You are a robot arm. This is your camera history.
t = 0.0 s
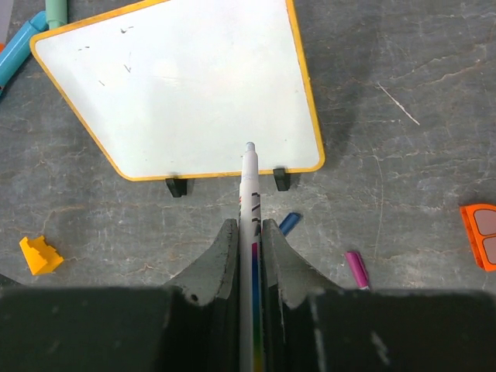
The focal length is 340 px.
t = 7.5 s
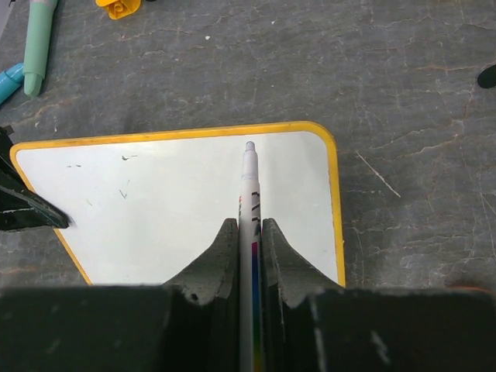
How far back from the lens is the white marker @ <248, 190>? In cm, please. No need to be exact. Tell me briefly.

Roughly 15 cm.

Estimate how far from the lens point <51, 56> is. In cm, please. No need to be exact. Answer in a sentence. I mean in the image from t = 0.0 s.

It's roughly 37 cm from the lens.

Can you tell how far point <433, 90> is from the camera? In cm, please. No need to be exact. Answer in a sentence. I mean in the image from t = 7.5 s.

The depth is 36 cm.

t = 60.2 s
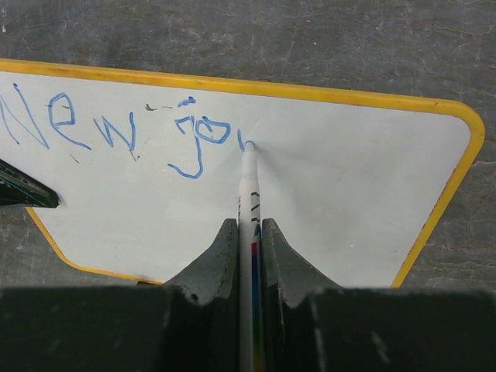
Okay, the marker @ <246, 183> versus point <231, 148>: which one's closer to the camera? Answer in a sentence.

I'd say the marker @ <246, 183>.

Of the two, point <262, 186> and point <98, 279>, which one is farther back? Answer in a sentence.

Point <98, 279> is the more distant one.

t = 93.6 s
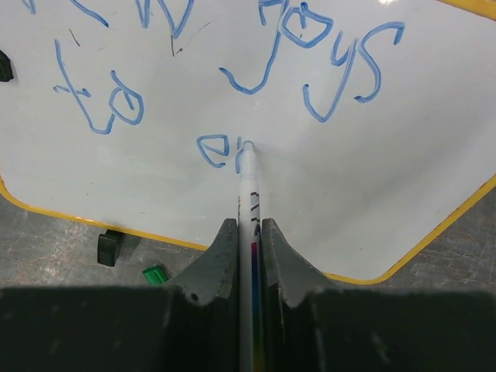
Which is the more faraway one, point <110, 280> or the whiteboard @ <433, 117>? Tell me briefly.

Farther: point <110, 280>

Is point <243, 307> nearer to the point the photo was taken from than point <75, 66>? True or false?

True.

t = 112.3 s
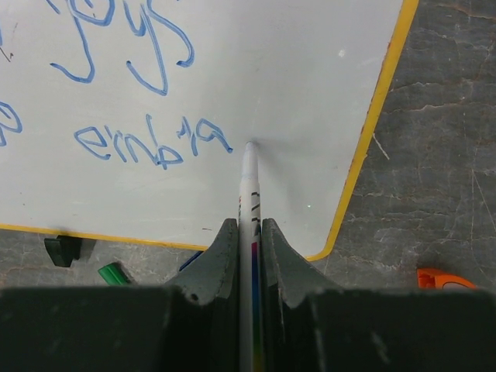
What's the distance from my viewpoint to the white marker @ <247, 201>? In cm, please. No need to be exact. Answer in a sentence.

That's 15 cm.

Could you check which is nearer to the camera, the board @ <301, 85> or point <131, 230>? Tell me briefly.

the board @ <301, 85>

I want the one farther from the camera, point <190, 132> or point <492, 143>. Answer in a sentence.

It's point <492, 143>.

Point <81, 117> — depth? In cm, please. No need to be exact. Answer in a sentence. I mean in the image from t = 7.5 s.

That's 53 cm.

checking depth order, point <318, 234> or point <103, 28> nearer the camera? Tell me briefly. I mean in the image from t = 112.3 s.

Point <103, 28>, I think.

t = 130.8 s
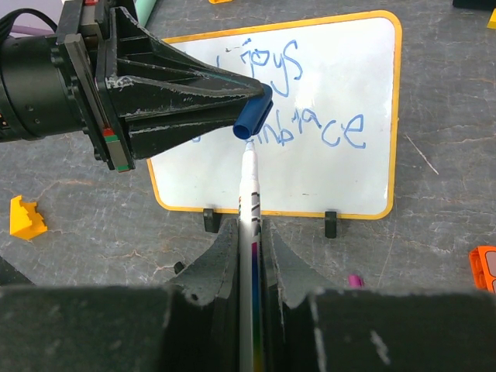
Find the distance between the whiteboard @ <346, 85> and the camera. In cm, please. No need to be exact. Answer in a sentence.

It's about 32 cm away.

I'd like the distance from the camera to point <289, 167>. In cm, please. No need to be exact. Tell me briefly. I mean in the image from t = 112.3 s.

20 cm, roughly.

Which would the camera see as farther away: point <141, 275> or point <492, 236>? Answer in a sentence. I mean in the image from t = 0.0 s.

Point <141, 275> is farther.

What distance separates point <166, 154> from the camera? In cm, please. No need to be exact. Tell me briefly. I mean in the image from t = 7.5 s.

Around 27 cm.

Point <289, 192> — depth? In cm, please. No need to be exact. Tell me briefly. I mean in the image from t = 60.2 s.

Roughly 20 cm from the viewpoint.

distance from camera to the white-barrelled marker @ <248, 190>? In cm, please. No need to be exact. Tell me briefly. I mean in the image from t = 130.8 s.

Roughly 16 cm from the viewpoint.

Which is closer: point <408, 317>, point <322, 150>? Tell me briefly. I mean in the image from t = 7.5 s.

point <408, 317>

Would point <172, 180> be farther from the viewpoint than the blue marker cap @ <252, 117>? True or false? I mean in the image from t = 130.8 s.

True.

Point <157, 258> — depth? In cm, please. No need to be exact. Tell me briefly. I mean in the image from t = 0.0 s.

Close to 49 cm.

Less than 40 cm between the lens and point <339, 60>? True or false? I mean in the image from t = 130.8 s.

True.

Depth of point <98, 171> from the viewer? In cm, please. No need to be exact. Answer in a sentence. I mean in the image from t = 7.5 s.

It's roughly 29 cm from the lens.

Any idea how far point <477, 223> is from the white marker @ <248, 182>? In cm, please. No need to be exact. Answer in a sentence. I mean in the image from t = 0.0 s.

That's roughly 27 cm.

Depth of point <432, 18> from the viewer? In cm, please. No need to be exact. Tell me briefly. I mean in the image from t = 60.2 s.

About 33 cm.

